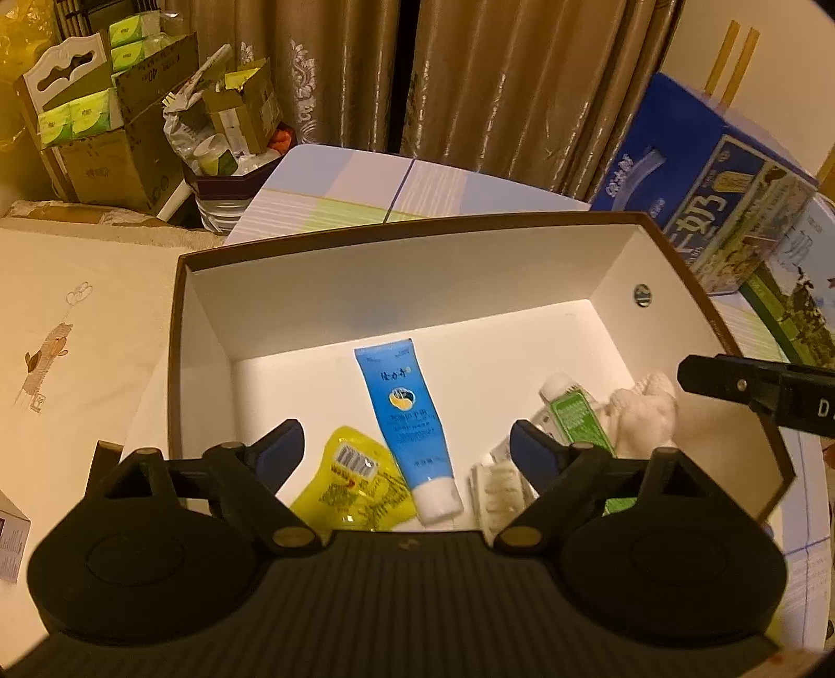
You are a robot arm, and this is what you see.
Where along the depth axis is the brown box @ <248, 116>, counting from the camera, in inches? approximately 28.5 in
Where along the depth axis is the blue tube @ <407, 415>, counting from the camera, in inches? approximately 10.6 in
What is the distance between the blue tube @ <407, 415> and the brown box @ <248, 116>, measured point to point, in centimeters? approximately 79.3 cm
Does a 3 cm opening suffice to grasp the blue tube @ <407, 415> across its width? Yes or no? no
